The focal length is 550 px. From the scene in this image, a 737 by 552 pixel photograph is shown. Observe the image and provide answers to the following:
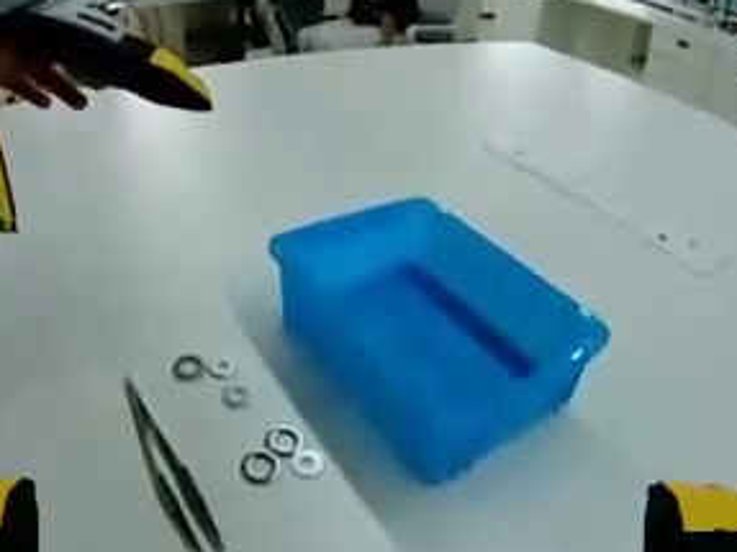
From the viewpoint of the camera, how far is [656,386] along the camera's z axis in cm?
30.6

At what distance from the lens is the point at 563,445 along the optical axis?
0.269 meters

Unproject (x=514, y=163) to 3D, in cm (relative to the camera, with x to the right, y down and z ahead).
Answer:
(15.9, -12.1, 56.4)

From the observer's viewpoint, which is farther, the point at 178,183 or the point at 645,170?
the point at 645,170

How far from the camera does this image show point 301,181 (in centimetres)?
49.4

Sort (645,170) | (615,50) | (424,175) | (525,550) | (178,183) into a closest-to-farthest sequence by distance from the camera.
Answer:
1. (525,550)
2. (178,183)
3. (424,175)
4. (645,170)
5. (615,50)

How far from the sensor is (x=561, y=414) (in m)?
0.288

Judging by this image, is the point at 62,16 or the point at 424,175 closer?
the point at 62,16

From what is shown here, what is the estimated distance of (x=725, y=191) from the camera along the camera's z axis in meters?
0.570

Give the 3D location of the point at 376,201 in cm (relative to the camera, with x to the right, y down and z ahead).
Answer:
(0.7, -6.5, 47.2)

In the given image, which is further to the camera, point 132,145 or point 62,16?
point 132,145

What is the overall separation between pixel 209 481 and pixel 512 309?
197 millimetres

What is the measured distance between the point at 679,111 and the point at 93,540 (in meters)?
1.034

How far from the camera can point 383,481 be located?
24.8 centimetres

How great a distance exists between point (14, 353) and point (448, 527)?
270 millimetres

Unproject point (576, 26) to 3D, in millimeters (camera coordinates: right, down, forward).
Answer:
(1276, -1489, 2879)

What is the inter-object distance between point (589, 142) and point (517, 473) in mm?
516

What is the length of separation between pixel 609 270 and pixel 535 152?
0.754 feet

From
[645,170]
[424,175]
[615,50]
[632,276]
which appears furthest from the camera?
[615,50]

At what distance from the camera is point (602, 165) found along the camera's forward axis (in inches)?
22.95

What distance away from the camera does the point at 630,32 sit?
2729 mm

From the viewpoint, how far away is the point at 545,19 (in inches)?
114.74

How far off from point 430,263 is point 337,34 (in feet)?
6.901
